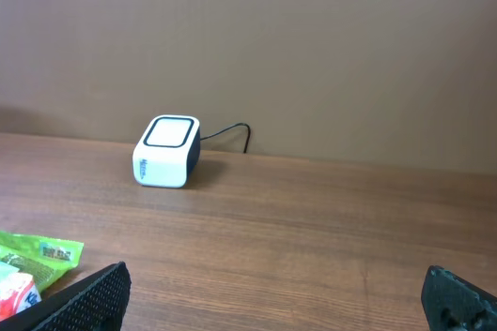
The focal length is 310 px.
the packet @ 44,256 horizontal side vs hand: Left.
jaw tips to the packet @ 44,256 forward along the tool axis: 180 millimeters.
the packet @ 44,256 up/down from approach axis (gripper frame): Down by 149 millimeters.
